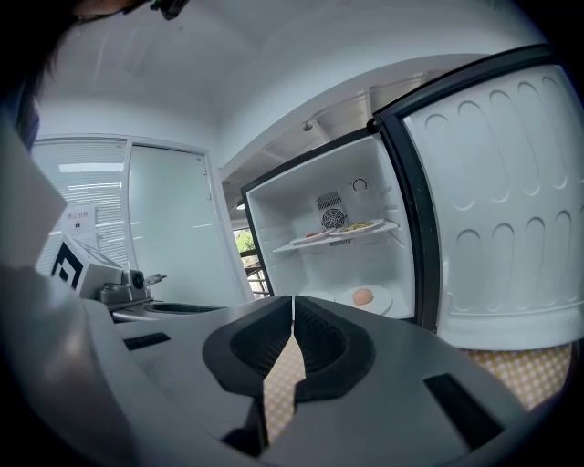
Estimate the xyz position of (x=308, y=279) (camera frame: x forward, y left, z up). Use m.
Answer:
(0.573, -0.071, -0.214)

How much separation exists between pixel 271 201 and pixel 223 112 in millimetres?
2280

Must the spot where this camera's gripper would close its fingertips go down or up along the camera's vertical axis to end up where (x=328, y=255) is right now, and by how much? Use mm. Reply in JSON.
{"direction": "down", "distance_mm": 49}

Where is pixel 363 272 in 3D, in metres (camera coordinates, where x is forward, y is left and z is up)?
(0.463, -0.262, -0.155)

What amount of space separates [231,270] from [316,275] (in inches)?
53.76

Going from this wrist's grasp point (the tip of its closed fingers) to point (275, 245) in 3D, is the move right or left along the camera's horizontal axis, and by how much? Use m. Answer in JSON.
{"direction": "left", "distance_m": 0.050}

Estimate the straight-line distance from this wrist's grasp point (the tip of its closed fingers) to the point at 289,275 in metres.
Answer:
0.39

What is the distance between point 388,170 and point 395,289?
34.0 centimetres

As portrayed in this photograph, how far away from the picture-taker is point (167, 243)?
1102 millimetres

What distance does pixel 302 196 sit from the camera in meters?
0.54

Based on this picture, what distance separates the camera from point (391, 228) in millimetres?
270

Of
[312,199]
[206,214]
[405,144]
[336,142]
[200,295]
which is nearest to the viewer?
[405,144]

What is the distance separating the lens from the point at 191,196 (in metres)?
1.37

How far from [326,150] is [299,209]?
30.0 cm

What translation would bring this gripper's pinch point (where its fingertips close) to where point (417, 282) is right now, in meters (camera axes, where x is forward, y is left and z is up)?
(0.109, -0.263, -0.054)

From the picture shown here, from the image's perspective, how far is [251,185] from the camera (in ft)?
1.28

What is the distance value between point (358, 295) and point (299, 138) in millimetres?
3539

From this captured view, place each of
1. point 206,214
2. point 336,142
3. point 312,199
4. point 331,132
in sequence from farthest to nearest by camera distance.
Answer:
point 331,132 → point 206,214 → point 312,199 → point 336,142

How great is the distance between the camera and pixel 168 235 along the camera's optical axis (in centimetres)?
112.4

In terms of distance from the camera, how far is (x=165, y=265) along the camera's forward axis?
1.04m

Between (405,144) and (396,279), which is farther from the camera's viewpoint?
(396,279)

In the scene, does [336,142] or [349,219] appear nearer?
[336,142]

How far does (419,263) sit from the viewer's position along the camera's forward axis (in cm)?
19.2

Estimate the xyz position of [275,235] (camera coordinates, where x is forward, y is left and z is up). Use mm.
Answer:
(464, 59, -19)

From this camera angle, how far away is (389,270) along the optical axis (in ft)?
1.36

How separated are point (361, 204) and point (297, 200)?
0.24 metres

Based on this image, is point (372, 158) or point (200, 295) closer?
point (372, 158)
